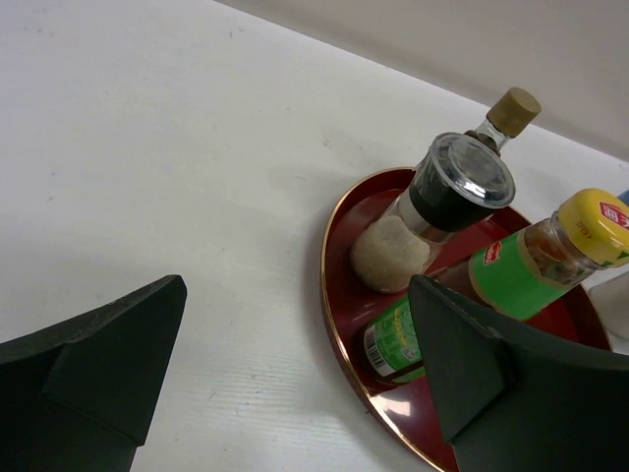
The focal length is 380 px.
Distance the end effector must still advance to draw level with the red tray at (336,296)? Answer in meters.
About 0.083 m.
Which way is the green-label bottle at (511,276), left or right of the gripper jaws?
Right.
